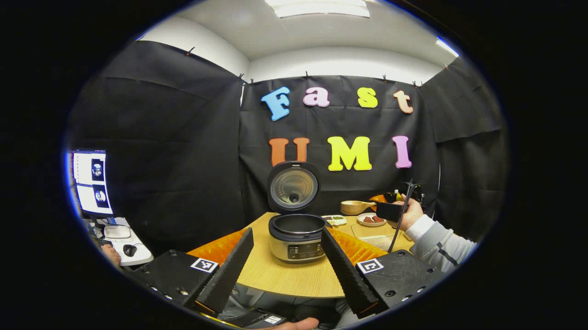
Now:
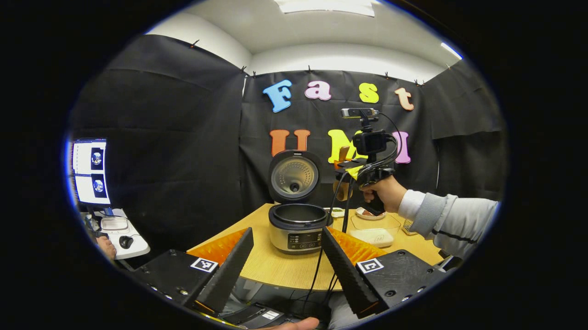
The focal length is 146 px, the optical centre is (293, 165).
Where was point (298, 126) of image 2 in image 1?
[297, 134]
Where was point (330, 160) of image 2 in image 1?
[330, 168]
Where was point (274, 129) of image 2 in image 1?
[273, 138]
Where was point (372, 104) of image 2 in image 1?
[371, 109]
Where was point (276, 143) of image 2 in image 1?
[276, 152]
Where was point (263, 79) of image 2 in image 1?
[261, 86]
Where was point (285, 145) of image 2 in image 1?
[285, 154]
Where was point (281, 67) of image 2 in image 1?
[278, 73]
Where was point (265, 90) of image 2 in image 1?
[263, 98]
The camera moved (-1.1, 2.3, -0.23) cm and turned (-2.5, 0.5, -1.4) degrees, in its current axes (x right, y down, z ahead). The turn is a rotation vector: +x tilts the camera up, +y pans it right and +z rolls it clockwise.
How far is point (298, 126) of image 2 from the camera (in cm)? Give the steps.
Match in image 1: (297, 134)
Lens distortion: too large to triangulate
Estimated depth: about 113.2 cm
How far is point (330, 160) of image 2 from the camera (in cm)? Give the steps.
Match in image 1: (330, 168)
Lens distortion: small
With the camera's turn undone = (330, 168) rotated by (2.5, -0.5, 1.4) degrees = (329, 163)
Parallax in y = 163 - 160 = 3 px, too small to triangulate
Estimated depth: about 108.9 cm
